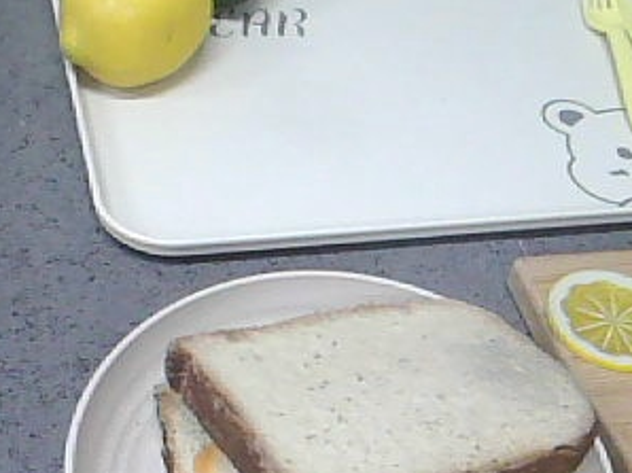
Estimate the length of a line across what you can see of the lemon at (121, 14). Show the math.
True size ≈ 7.4 cm
Endpoints: (60, 14), (211, 14)
Size in pixels = 211 - 60 = 151 px
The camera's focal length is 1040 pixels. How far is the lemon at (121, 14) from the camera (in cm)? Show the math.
Depth = focal length × true size / size in pixels = 1040 × 7.4 / 151 = 51.0 cm
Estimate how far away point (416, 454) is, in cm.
34.1
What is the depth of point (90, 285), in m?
0.447
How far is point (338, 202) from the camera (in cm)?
51.0
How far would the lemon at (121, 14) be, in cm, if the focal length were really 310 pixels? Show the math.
Depth = focal length × true size / size in pixels = 310 × 7.4 / 151 = 15.2 cm
